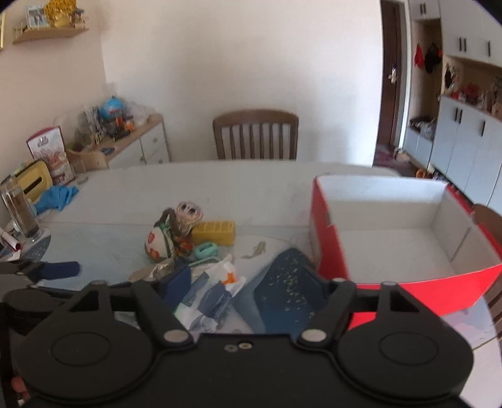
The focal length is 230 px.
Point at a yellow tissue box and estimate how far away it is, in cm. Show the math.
Pixel: (220, 233)
Edges: (191, 233), (235, 233)
Size in the image = 235 - 191 = 44 px
Physical size ~ 7.5 cm
Depth = focal length * physical size / size in the image = 230 * 7.5 / 44 = 39.2 cm
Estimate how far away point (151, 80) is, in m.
1.125
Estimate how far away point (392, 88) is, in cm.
230.1
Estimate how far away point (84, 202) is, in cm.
57.1
